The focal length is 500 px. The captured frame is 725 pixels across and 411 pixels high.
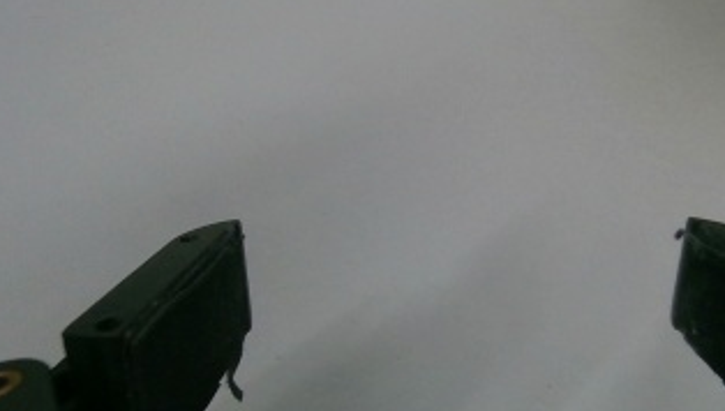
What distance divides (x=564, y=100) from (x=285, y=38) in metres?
0.11

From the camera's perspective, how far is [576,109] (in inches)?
7.34

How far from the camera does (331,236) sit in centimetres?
15.3

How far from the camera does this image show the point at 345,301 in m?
0.14

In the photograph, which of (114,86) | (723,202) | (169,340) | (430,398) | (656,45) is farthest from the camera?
(656,45)

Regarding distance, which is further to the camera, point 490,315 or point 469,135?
point 469,135

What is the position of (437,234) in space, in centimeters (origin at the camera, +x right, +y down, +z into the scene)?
(2.3, 0.9, 15.4)

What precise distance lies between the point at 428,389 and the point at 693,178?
0.12 meters

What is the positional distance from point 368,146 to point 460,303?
6.4cm

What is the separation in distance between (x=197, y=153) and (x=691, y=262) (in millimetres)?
145

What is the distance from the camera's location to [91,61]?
19.6 cm

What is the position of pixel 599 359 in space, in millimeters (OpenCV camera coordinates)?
(65, 42, 131)

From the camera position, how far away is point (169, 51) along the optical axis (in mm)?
200

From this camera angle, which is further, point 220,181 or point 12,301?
point 220,181

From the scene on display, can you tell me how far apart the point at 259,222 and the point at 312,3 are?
11.3 centimetres

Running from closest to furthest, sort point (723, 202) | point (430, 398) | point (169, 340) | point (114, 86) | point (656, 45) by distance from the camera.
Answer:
point (169, 340) < point (430, 398) < point (723, 202) < point (114, 86) < point (656, 45)

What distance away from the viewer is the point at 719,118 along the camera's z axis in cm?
18.5

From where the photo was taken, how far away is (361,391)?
0.13 m

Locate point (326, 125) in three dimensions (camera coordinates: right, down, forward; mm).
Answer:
(-12, -28, 179)

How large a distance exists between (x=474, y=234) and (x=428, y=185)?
0.02m

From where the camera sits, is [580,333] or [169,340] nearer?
[169,340]

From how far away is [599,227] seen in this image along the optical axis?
6.13 inches

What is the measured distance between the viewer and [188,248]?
8.4 centimetres
